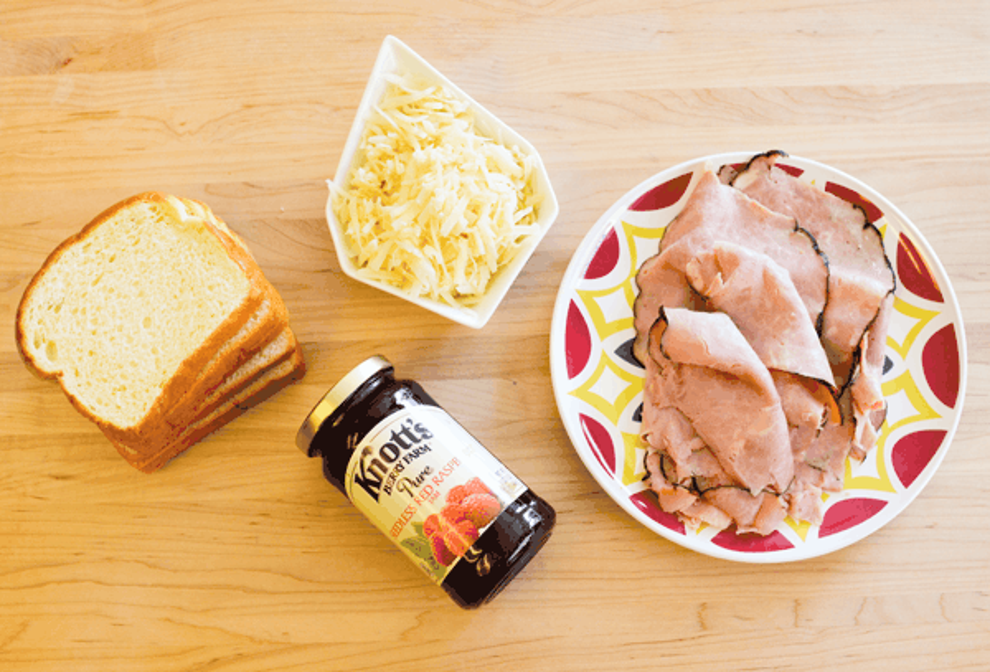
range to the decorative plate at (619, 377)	17 inches
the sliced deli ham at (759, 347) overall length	8 inches
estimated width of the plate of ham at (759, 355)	9 inches
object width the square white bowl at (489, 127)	4 inches
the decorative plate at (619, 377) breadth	9 inches
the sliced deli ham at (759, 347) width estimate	5 inches
